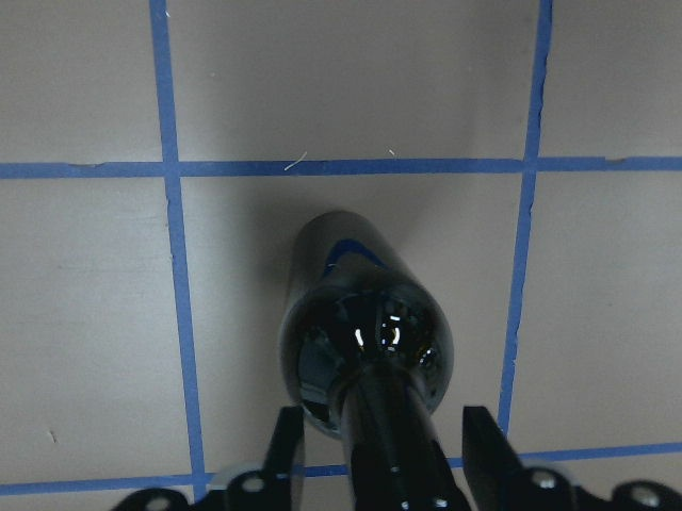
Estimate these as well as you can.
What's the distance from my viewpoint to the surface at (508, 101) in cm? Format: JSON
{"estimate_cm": 32.5}

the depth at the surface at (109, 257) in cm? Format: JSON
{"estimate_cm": 33.0}

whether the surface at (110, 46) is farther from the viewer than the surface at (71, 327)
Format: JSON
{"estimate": false}

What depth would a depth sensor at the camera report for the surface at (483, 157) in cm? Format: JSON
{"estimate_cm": 33.4}

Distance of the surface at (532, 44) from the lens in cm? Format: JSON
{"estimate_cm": 31.7}

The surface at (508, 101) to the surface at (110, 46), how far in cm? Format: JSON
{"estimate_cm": 25.3}

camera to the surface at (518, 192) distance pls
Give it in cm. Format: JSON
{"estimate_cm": 34.3}

